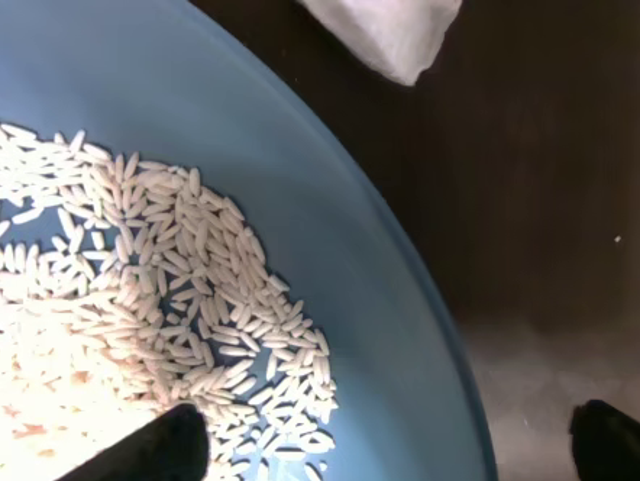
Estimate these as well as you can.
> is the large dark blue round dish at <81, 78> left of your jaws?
yes
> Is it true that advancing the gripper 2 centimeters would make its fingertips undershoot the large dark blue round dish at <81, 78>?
yes
